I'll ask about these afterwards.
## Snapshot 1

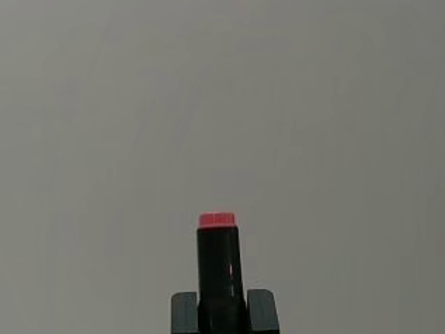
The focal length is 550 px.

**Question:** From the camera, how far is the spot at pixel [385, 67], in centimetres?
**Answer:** 30.3 cm.

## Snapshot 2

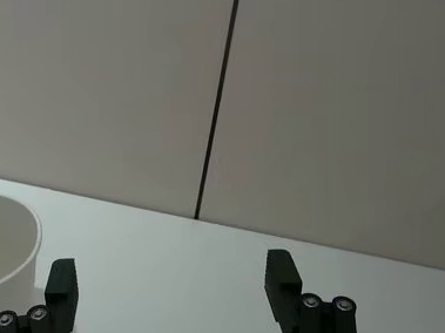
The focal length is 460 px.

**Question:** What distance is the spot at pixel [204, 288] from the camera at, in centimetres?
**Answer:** 41.9 cm.

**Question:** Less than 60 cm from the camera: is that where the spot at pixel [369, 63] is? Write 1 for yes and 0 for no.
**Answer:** 1

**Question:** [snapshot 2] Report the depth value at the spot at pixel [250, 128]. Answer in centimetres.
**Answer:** 42.3 cm.

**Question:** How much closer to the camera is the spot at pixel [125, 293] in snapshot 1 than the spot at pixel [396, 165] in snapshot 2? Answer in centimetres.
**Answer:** 6.9 cm.

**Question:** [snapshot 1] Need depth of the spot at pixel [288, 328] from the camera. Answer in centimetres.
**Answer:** 33.9 cm.

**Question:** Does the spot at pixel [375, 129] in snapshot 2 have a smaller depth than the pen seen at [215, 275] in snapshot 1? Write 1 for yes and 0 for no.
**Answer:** 0

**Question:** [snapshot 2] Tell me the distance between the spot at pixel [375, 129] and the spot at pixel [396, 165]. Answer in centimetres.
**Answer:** 4.3 cm.

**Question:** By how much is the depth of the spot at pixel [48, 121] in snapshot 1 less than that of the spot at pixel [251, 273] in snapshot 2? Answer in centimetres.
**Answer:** 8.7 cm.

